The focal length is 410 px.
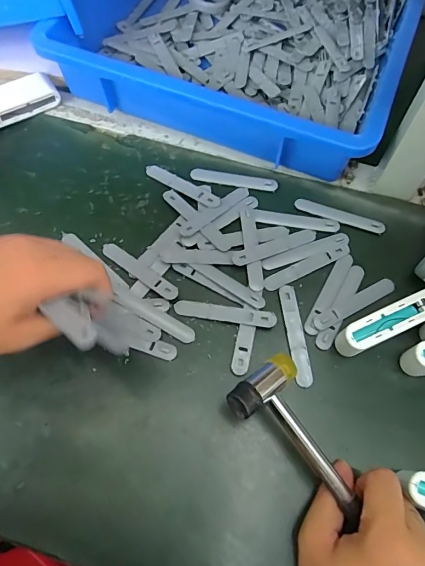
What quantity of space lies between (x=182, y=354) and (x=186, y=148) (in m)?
0.245

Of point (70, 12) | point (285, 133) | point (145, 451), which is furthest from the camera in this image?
point (70, 12)

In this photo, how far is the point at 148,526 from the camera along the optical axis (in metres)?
0.315

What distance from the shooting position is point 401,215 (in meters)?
0.426

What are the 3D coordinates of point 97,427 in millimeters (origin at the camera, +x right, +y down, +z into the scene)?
(-99, 123, 347)

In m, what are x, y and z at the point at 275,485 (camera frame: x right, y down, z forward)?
(0.051, 0.165, 0.330)

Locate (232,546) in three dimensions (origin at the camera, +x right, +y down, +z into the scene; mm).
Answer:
(16, 204, 315)

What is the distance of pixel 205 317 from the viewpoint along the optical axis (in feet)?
1.265

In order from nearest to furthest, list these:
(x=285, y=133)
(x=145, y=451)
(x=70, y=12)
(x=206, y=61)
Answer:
(x=145, y=451)
(x=285, y=133)
(x=70, y=12)
(x=206, y=61)

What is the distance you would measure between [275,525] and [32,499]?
19.4 centimetres

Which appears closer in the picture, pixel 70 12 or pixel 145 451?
pixel 145 451

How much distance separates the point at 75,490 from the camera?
1.068ft

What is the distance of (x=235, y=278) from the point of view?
39.9 centimetres

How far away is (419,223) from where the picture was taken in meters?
0.421

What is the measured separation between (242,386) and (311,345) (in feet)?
0.324

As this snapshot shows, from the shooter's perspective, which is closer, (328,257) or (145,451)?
(145,451)

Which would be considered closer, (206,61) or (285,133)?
(285,133)

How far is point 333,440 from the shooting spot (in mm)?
342

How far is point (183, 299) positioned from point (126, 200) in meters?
0.138

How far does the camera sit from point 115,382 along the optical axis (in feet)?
1.191

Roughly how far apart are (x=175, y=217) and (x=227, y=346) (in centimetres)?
15.1

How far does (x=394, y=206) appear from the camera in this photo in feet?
1.415

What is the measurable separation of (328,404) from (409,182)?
0.242 metres
